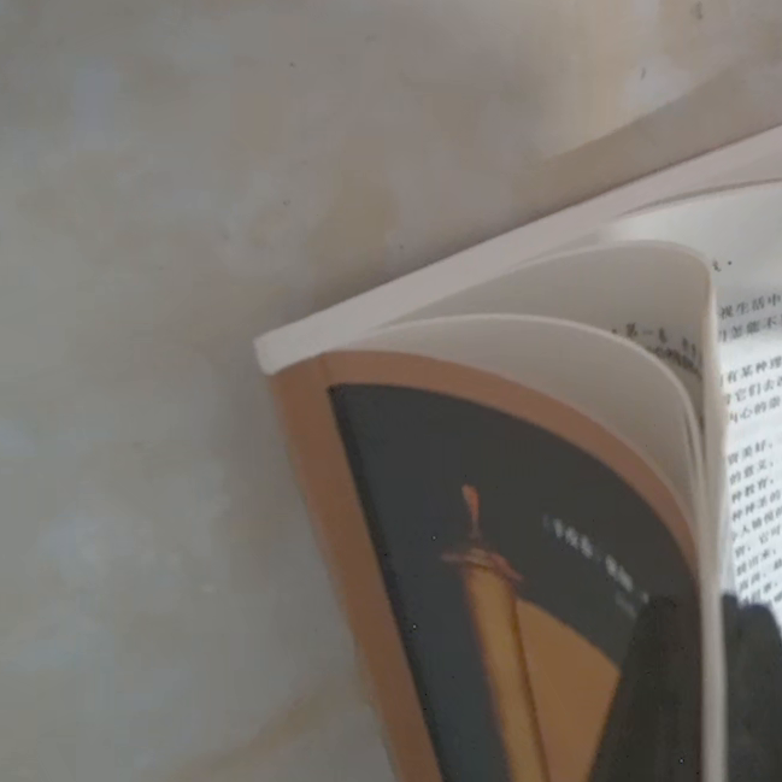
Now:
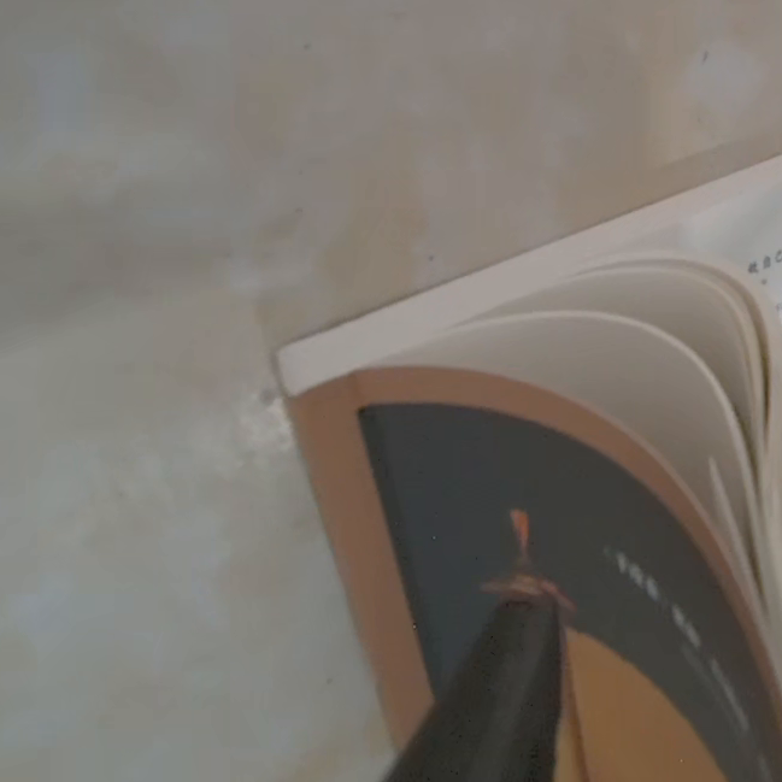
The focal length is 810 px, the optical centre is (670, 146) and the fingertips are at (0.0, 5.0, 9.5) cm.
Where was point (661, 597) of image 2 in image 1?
[608, 565]
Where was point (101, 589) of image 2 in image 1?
[117, 530]
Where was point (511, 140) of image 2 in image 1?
[468, 144]
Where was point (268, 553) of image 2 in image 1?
[260, 507]
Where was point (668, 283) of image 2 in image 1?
[611, 267]
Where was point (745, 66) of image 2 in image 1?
[681, 82]
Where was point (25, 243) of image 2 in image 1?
[61, 226]
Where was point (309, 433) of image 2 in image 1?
[286, 407]
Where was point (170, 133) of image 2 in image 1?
[179, 135]
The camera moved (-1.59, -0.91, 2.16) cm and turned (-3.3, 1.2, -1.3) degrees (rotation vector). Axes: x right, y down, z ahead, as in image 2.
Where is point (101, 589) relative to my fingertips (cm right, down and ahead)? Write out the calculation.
Same point in image 1: (117, 530)
Lens distortion: small
Without the rotation = (117, 530) rotated by (3.3, -1.2, 1.3) degrees = (98, 467)
Shift in y = 467 - 589 = -122 px
Pixels from centre = 467 - 146 = 321 px
Depth = (focal length · move down - pixels from centre · move ahead) / shift = (810 · (-0.91) - 321 · 2.16) / (-122) = (-737.1 - 693.36) / (-122) = -1430.46 / (-122) = 11.7 cm
Right of the camera ≈ -8.3 cm
Down from the camera ≈ 6.0 cm
From the fingertips = (right, down, depth) - fingertips = (-8.3, 6.0, 11.7) - (0.0, 5.0, 9.5) = (-8.3, 1.0, 2.2) cm
Between the fingers? no
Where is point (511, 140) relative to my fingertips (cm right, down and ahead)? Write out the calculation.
Same point in image 1: (468, 144)
Lens distortion: small
Without the rotation = (468, 144) rotated by (3.3, -1.2, 1.3) degrees = (450, 92)
Shift in x = 450 - 511 = -61 px
Pixels from centre = 450 - 670 = -220 px
Depth = (focal length · move right - pixels from centre · move ahead) / shift = (810 · (-1.59) - (-220) · 2.16) / (-61) = (-1287.9 - (-475.2)) / (-61) = -812.7 / (-61) = 13.3 cm
Right of the camera = (x - centre x) · depth / focal length = (511 - 670) · 13.3 / 810 = -2.6 cm
Down from the camera = (y - centre y) · depth / focal length = (140 - 146) · 13.3 / 810 = -0.1 cm
From the fingertips = (right, down, depth) - fingertips = (-2.6, -0.1, 13.3) - (0.0, 5.0, 9.5) = (-2.6, -5.1, 3.8) cm
Between the fingers? no
